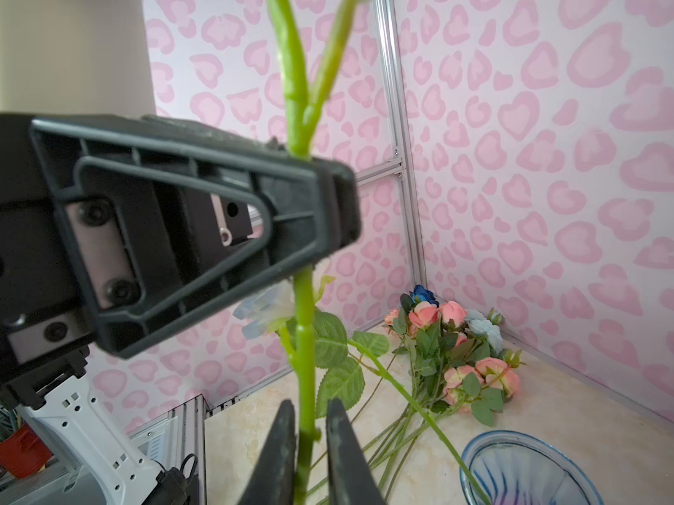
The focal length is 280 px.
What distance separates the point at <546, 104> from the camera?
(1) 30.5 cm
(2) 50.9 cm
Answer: 2
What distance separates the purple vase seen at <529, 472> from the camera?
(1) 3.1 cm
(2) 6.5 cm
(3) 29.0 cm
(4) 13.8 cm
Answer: 3
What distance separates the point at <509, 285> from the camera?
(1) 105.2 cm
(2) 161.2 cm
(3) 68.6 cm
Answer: 3
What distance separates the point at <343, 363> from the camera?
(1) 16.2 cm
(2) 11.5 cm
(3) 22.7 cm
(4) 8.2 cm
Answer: 3
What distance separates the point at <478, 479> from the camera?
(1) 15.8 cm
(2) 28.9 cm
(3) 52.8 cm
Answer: 2
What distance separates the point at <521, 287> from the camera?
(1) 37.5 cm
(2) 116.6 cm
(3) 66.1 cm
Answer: 3
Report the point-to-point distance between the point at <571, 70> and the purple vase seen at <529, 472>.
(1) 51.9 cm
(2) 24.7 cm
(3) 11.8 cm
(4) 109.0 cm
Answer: 1
